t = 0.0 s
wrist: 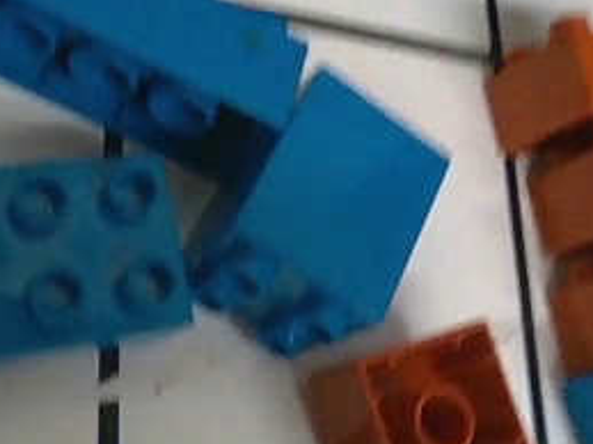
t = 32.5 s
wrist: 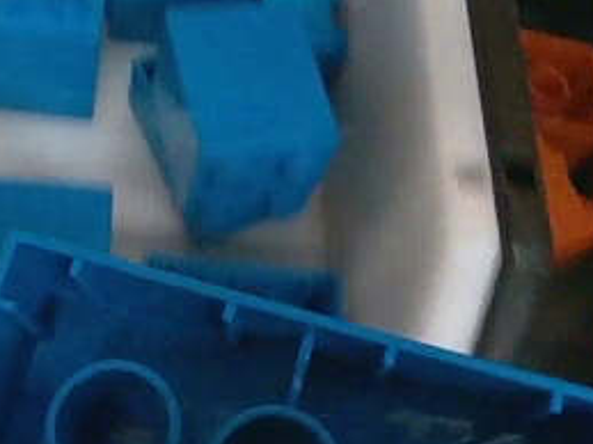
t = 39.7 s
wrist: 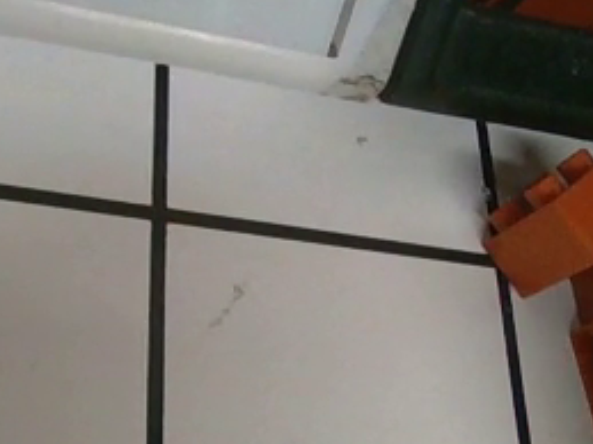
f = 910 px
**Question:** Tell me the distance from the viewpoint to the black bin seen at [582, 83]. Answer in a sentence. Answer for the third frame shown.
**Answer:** The camera sees the black bin seen at [582, 83] at a depth of 24.4 centimetres.

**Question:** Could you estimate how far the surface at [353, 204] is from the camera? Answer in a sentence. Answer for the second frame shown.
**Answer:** The distance between the lens and the surface at [353, 204] is 22.4 centimetres.

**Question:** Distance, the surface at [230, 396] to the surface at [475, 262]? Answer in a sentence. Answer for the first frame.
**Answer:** The actual distance between the surface at [230, 396] and the surface at [475, 262] is close to 7.0 centimetres.

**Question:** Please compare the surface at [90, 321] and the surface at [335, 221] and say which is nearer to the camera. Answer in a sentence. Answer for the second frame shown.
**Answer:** The surface at [90, 321] and the surface at [335, 221] differ in depth, and the closer of them is the surface at [90, 321].

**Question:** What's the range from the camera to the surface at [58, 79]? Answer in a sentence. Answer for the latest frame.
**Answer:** The surface at [58, 79] appears at a camera distance of 22.2 centimetres.

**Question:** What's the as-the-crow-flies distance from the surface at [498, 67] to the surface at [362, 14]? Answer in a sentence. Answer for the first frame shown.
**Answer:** The actual distance between the surface at [498, 67] and the surface at [362, 14] is close to 3.9 centimetres.

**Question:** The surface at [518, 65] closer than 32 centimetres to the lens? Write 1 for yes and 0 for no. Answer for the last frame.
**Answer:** 1

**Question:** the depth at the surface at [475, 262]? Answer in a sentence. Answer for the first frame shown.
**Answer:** The range from the camera to the surface at [475, 262] is 21.2 centimetres.

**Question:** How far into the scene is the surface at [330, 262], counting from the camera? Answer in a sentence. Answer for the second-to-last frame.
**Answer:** The distance from the camera to the surface at [330, 262] comes out to 23.9 centimetres.

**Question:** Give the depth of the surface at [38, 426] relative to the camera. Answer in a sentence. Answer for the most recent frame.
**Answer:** The surface at [38, 426] sits 18.8 centimetres from the camera.

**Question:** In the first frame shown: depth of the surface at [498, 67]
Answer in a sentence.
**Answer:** The scene depth at the surface at [498, 67] is 23.3 centimetres.

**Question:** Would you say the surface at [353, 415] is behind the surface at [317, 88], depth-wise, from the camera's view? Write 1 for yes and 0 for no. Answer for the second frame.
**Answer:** 0

